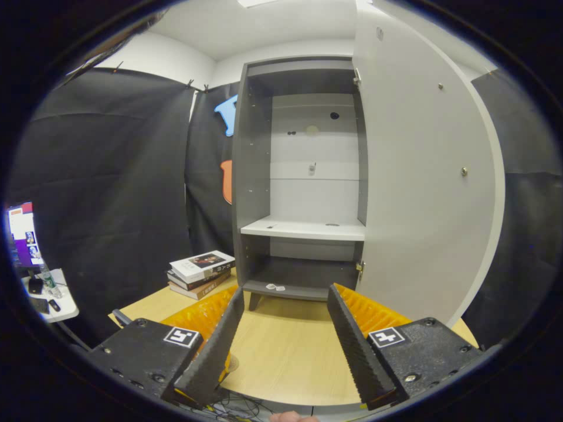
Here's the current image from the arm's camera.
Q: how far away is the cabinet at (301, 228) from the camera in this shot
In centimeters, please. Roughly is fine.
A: 50
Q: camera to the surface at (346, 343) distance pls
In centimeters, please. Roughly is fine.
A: 8
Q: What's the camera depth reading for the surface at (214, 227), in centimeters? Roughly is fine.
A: 103
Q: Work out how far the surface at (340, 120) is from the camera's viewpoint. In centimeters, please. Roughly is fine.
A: 61
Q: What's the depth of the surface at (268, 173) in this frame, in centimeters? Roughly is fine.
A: 68
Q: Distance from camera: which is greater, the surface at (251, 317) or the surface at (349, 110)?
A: surface at (349, 110)
